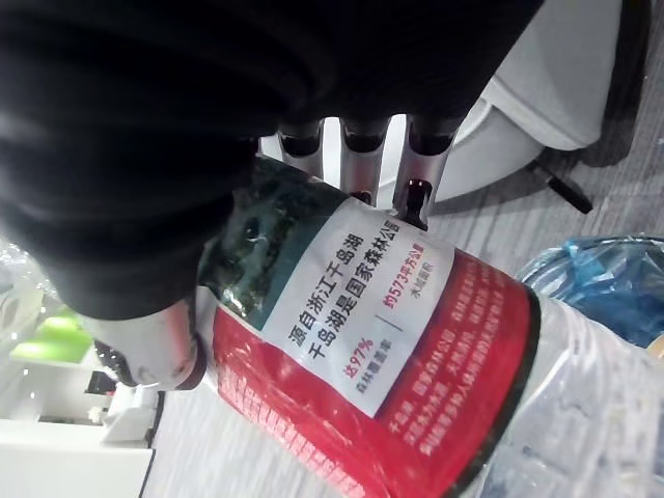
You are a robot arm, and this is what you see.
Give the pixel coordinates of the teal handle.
Not visible
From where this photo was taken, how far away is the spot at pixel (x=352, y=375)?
7.5 cm
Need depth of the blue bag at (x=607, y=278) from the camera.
29.2 cm
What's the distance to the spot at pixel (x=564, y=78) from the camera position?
41.8 cm
